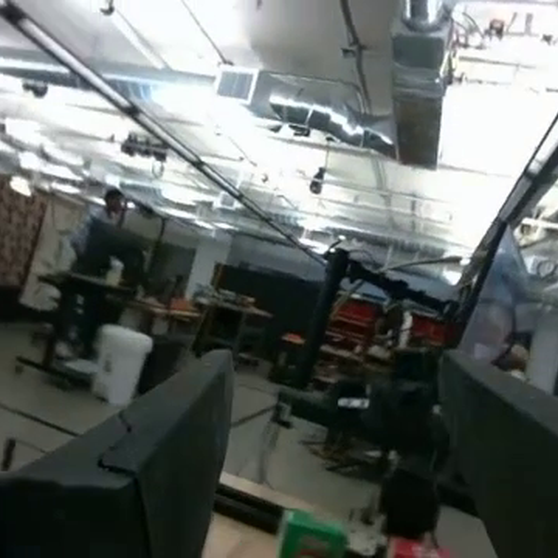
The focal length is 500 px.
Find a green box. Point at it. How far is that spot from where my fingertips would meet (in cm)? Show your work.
Where the fingertips would meet: at (339, 371), depth ≈ 11.0 cm
Green box: at (310, 529), depth ≈ 56.2 cm
Ahead = object depth - fingertip depth = 56.2 - 11.0 = 45.2 cm
Right of the fingertips ≈ 1.0 cm
Down from the fingertips ≈ 25.7 cm
Straight-line distance = √(ahead² + right² + down²) = √(45.2² + 1.0² + 25.7²) = 52.0 cm
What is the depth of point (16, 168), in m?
5.172
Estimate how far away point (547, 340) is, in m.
4.832
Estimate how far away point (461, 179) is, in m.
4.545
